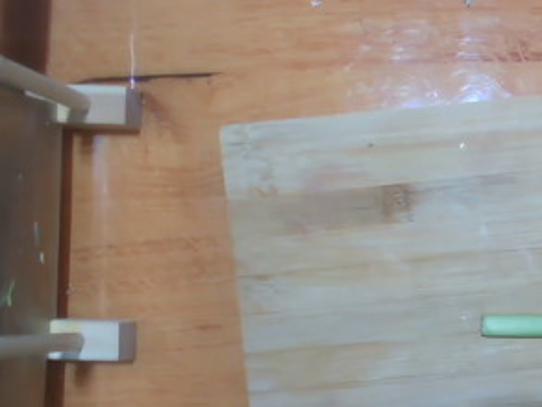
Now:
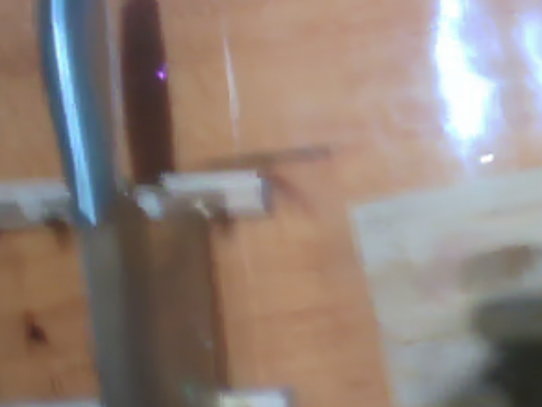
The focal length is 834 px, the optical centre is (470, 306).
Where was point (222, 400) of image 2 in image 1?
[51, 323]
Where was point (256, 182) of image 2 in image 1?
[122, 91]
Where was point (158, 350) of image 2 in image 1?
out of view
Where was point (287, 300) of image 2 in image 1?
[144, 227]
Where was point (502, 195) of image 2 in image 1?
[382, 128]
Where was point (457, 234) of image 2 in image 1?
[331, 165]
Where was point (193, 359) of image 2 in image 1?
[19, 265]
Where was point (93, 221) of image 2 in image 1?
out of view
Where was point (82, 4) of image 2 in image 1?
out of view
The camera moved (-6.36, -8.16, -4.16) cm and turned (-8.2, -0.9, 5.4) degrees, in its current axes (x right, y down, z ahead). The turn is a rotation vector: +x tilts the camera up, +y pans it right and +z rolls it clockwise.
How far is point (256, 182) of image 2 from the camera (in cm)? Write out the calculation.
Same point in image 1: (122, 91)
Lens distortion: small
Without the rotation = (122, 91) rotated by (8.2, 0.9, -5.4) degrees = (97, -5)
Shift in y = -5 − 182 = -187 px
Pixels from centre = -5 − 306 = -311 px
Depth = (focal length × move down − pixels from centre × move ahead) / shift = (834 × (-8.16) − (-311) × (-4.16)) / (-187) = (-6805.44 − 1293.76) / (-187) = -8099.2 / (-187) = 43.3 cm
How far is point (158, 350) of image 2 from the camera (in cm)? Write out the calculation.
Same point in image 1: out of view, so can't triangulate
Depth by eye ≈ 39.8 cm
